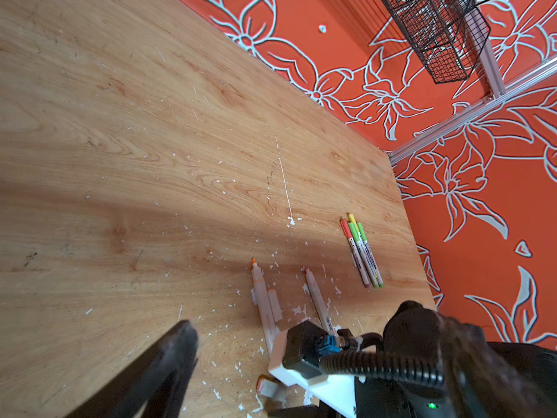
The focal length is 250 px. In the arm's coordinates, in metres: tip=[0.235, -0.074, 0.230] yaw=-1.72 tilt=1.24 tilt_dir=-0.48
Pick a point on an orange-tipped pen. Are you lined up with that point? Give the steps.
Orange-tipped pen: pixel (262, 307)
Spot straight below the gripper: (138, 367)
Gap right in the image ≈ 0.119 m
Gap up in the image ≈ 0.065 m
Image right, in the arm's axes = (cos(yaw), sin(yaw)) = (cos(-1.72), sin(-1.72)) = (-0.149, -0.989)
Image up, in the arm's axes = (-sin(yaw), cos(yaw)) = (0.989, -0.149)
Move = gap right × image right + gap up × image up = 0.119 × (-0.149, -0.989) + 0.065 × (0.989, -0.149) = (0.047, -0.127) m
Goal = tip + move = (0.235, -0.074) + (0.047, -0.127) = (0.282, -0.201) m
Length of the move = √(0.047² + (-0.127)²) = 0.135 m
Lined up (within 0.02 m)? 0.135 ≥ 0.02, so no
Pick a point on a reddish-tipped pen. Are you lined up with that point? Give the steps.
Reddish-tipped pen: pixel (318, 299)
Spot straight below the gripper: (138, 367)
Gap right in the image ≈ 0.221 m
Gap up in the image ≈ 0.092 m
Image right, in the arm's axes = (cos(yaw), sin(yaw)) = (cos(-1.72), sin(-1.72)) = (-0.149, -0.989)
Image up, in the arm's axes = (-sin(yaw), cos(yaw)) = (0.989, -0.149)
Move = gap right × image right + gap up × image up = 0.221 × (-0.149, -0.989) + 0.092 × (0.989, -0.149) = (0.058, -0.232) m
Goal = tip + move = (0.235, -0.074) + (0.058, -0.232) = (0.293, -0.306) m
Length of the move = √(0.058² + (-0.232)²) = 0.239 m
Lined up (within 0.02 m)? 0.239 ≥ 0.02, so no
